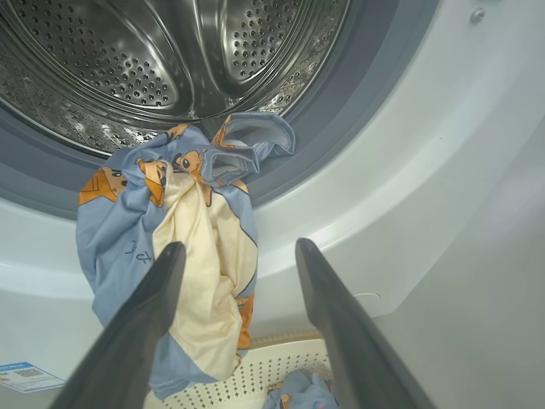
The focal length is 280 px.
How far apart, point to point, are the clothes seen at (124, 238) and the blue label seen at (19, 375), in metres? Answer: ~0.292 metres.
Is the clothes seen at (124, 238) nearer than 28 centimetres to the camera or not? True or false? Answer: True.
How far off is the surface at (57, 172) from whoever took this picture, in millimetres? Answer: ~186 millimetres.
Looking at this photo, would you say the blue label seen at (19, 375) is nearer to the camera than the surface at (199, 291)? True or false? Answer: False.
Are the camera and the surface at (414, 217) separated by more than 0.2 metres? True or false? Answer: True.
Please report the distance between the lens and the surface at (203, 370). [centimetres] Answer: ~20.2 centimetres.
